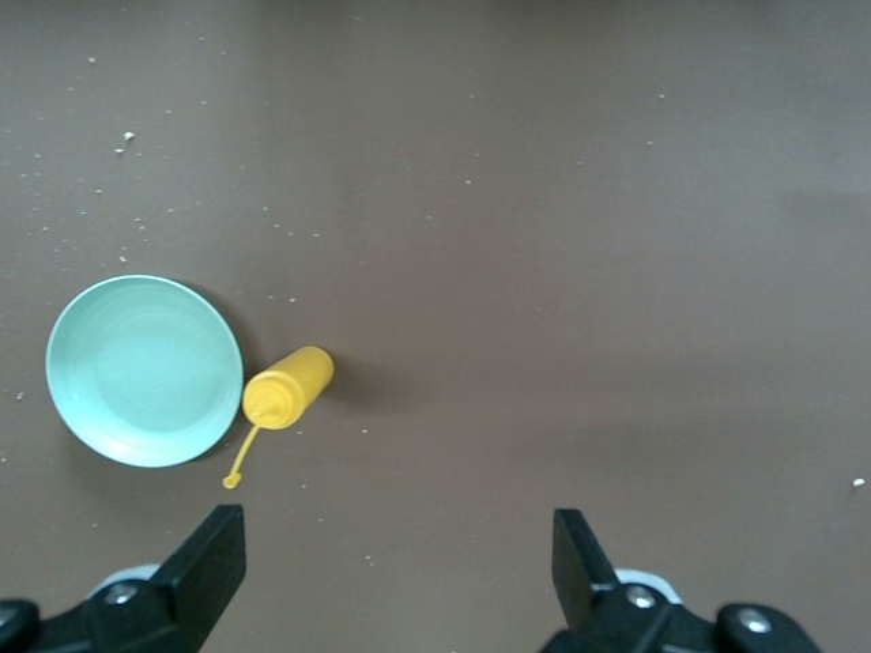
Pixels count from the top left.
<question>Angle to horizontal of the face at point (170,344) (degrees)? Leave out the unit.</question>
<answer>1</answer>
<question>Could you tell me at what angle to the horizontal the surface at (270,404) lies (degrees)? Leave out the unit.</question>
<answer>8</answer>
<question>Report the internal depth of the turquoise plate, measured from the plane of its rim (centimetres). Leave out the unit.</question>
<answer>2.1</answer>
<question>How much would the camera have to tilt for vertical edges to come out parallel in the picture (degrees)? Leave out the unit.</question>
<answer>83</answer>
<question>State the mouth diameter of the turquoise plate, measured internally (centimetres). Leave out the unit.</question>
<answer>18.6</answer>
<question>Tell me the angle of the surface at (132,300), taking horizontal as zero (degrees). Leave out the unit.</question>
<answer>21</answer>
